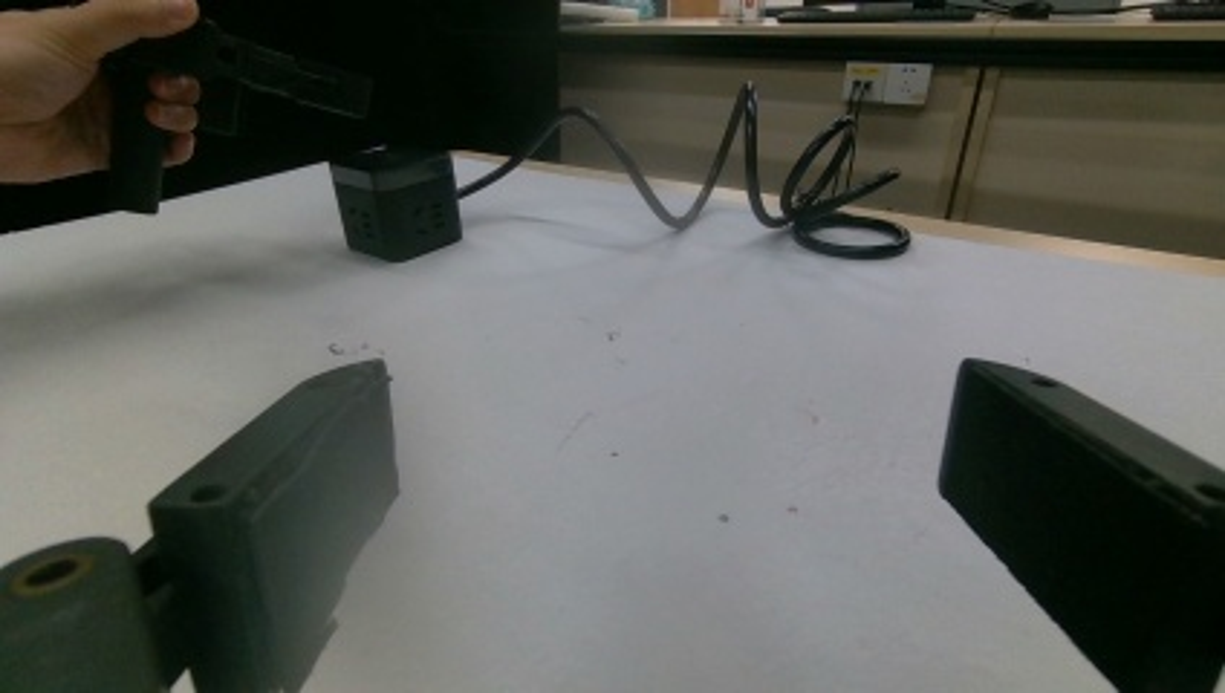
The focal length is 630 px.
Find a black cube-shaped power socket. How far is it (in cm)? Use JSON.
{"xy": [394, 183], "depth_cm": 37.0}
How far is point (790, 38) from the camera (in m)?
1.408
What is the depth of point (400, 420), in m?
0.246
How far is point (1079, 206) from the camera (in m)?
1.260
